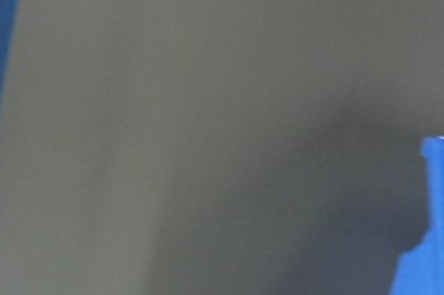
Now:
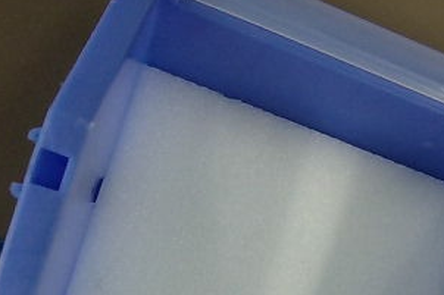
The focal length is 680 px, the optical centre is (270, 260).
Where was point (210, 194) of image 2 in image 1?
out of view
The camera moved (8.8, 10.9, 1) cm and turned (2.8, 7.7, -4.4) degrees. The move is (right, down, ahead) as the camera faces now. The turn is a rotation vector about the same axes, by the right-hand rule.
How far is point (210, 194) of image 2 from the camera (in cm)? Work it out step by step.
In image 1: out of view, so can't triangulate
Depth by eye: about 35.7 cm
